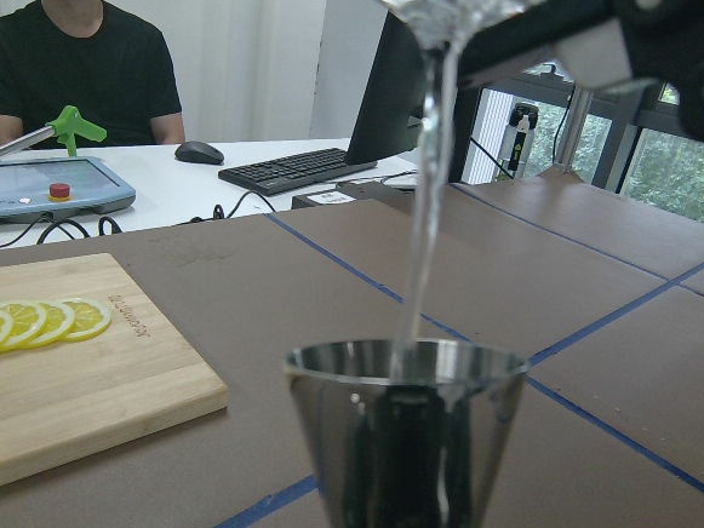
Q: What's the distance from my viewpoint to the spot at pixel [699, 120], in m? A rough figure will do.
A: 0.11 meters from the camera.
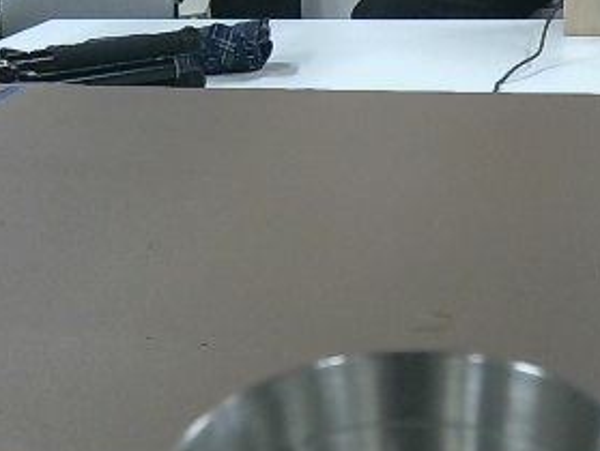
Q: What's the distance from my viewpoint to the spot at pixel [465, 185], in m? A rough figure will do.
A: 0.48 meters from the camera.
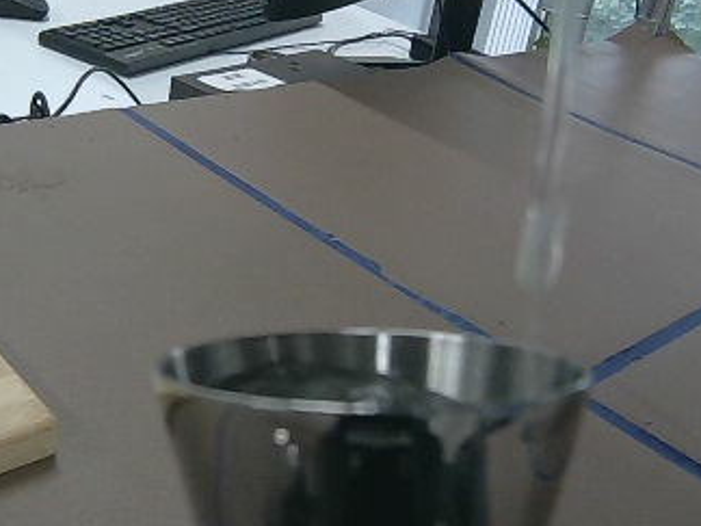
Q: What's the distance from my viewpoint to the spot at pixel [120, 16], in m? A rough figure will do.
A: 1.31 meters from the camera.
